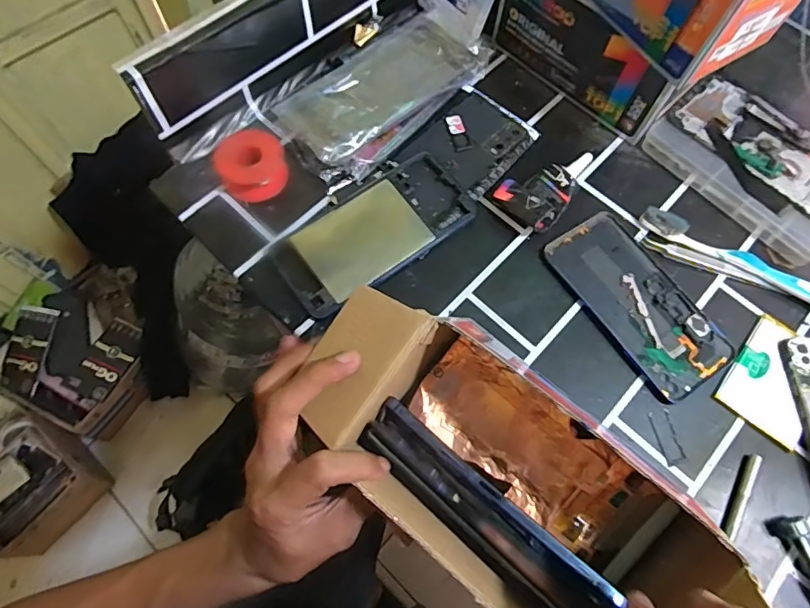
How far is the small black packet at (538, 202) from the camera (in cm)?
42.7
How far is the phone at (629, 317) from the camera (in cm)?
40.6
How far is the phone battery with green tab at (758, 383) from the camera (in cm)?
38.2
